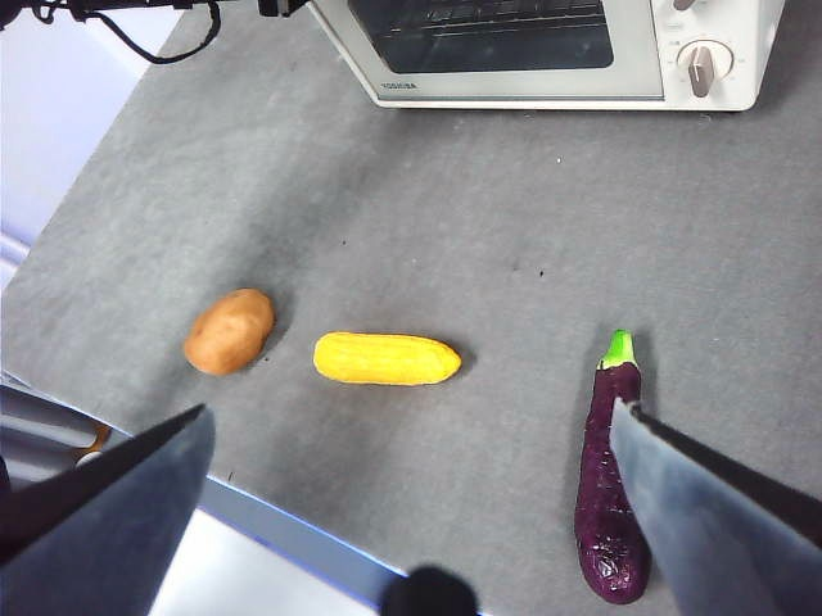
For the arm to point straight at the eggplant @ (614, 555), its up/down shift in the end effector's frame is 185 mm down.
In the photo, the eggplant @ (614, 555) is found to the right of the gripper.
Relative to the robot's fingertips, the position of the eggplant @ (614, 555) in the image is lower.
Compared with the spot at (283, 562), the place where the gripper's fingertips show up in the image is higher.
